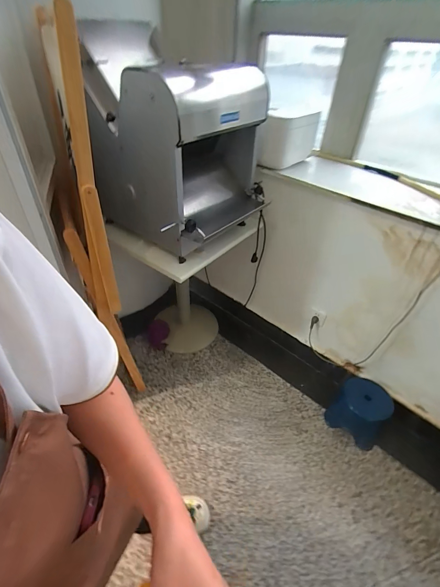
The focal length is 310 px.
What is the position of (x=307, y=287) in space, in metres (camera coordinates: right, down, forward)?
(0.469, -0.032, 1.646)

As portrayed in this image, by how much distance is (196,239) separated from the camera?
1.118 meters

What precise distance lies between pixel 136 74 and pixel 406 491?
6.170 feet

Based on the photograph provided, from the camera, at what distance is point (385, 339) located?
1.427 m

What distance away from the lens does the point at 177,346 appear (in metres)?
1.879

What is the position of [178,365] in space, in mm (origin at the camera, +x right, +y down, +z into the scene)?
(-242, 418, 1778)

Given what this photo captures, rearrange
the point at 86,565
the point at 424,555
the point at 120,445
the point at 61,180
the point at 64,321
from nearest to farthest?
1. the point at 64,321
2. the point at 120,445
3. the point at 86,565
4. the point at 424,555
5. the point at 61,180

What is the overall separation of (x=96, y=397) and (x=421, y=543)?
1488 mm

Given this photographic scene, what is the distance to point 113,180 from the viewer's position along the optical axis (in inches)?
51.14

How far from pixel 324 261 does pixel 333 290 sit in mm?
150

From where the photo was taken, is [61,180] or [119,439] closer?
[119,439]

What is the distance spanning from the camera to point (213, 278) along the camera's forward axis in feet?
6.777

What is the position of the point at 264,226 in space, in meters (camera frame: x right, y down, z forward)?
(0.232, -0.346, 1.585)

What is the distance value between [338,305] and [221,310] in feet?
2.761

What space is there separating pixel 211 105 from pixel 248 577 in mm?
1596

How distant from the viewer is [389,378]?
58.72 inches

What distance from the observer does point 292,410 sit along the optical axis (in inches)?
61.95

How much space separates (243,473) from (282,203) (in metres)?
1.226

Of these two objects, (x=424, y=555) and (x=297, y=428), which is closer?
(x=424, y=555)

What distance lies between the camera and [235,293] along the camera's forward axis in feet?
6.583

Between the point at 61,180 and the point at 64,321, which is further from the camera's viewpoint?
the point at 61,180

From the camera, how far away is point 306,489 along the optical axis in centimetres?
129.8

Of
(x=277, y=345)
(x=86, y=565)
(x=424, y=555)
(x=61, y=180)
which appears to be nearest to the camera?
(x=86, y=565)
